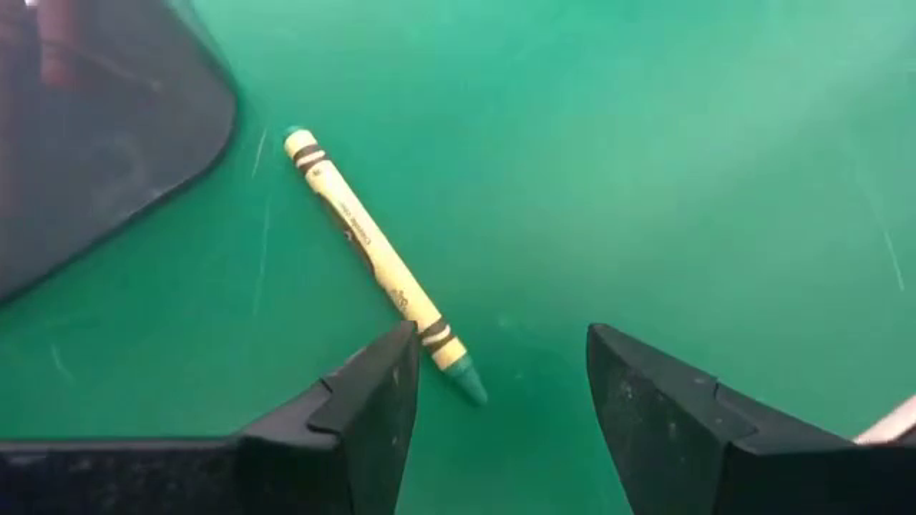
**to point at the yellow crayon near x=375, y=263 how must the gripper move in left right and up down**
34 mm left and 11 mm up.

